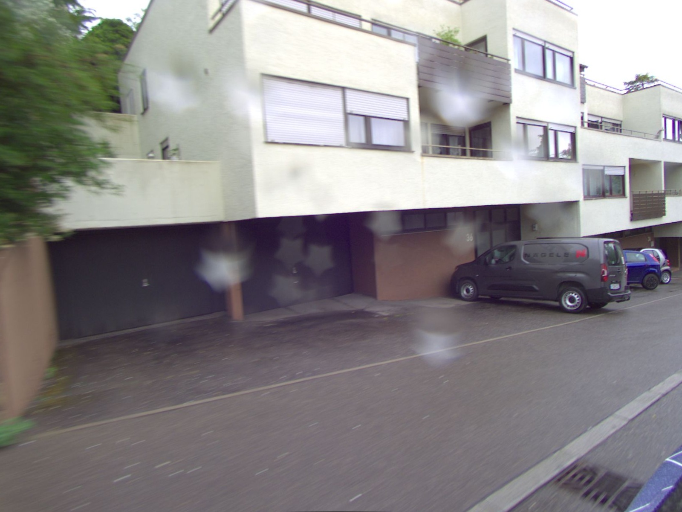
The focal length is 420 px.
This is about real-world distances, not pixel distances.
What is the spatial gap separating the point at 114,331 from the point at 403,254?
308 inches

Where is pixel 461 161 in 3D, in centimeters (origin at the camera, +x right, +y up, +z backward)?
(333, 248, -1161)

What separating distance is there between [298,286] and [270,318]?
1.80m

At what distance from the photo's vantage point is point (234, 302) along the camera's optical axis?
966cm

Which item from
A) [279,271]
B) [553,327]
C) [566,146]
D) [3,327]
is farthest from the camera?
[566,146]

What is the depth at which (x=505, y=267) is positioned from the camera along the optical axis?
11.9m

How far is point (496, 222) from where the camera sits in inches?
656

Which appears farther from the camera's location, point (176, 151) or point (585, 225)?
point (585, 225)

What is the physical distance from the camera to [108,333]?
9082mm

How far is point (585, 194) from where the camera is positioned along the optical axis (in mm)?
15841

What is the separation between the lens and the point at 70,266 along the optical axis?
8715 millimetres

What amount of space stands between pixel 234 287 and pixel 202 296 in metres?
1.16

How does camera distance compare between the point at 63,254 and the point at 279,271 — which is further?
the point at 279,271

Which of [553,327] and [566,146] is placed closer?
[553,327]

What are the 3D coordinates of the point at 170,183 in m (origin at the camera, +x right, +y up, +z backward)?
(-3.56, 1.46, -8.82)

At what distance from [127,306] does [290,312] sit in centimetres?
379

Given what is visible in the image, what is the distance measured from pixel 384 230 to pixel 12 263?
945cm

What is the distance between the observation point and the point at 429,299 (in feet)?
43.2

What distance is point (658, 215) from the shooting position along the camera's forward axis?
20.2 meters

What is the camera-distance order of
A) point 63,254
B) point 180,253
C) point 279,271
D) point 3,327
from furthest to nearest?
point 279,271 → point 180,253 → point 63,254 → point 3,327

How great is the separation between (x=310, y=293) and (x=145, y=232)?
4.60 metres

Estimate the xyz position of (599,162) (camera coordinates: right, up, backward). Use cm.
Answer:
(1017, 351, -1657)

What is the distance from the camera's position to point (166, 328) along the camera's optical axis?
923 centimetres
